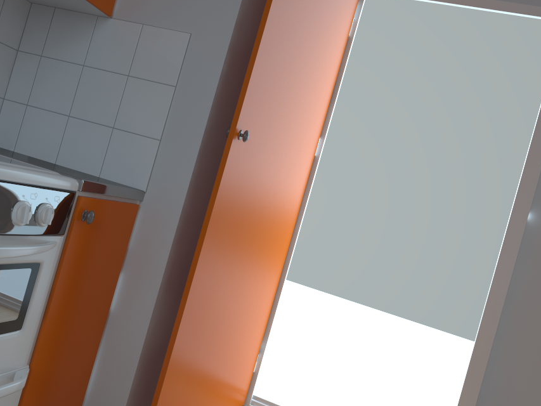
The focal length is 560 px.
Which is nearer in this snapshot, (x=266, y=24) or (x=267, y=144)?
(x=266, y=24)

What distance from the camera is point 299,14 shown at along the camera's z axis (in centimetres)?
201

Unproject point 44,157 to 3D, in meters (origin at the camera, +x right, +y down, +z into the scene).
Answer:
(-0.81, -0.16, 1.97)

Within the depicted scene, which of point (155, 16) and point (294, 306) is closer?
point (155, 16)

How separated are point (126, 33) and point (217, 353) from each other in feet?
3.99

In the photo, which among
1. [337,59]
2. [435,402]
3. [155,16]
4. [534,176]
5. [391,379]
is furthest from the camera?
[391,379]

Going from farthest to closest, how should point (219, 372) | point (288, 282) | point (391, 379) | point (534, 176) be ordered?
point (288, 282) → point (391, 379) → point (534, 176) → point (219, 372)

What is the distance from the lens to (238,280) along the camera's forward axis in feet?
7.03

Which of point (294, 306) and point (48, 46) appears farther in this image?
point (294, 306)

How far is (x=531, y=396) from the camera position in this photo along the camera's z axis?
2.36 m

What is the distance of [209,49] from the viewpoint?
6.03 feet

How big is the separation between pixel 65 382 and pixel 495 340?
67.5 inches

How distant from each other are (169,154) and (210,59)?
0.34 m

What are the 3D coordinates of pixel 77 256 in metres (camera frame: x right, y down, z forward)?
(-0.55, 0.15, 1.58)

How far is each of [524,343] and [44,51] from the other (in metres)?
2.21

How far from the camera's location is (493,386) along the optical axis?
240cm

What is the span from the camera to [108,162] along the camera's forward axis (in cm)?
190

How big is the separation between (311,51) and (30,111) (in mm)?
1086

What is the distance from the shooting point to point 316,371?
25.1 feet

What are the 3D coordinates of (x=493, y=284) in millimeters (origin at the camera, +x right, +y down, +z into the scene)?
(926, 339, 2395)

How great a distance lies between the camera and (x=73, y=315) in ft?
5.42

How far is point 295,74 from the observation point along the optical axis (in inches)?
83.4

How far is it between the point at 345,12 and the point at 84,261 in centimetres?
158
